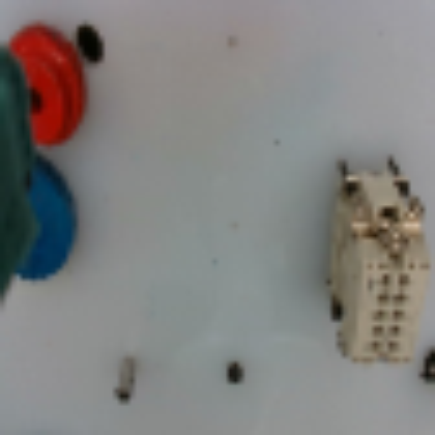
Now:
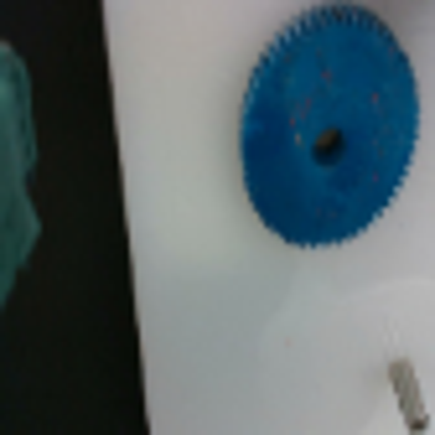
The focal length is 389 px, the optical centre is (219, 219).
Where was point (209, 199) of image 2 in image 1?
out of view
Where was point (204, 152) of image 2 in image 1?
out of view
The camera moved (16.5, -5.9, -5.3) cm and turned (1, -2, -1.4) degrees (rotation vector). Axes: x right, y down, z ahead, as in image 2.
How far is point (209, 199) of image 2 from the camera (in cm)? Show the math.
In image 1: out of view, so can't triangulate
Depth by eye ≈ 23.9 cm
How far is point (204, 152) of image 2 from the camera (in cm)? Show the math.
In image 1: out of view, so can't triangulate
Depth by eye ≈ 23.0 cm
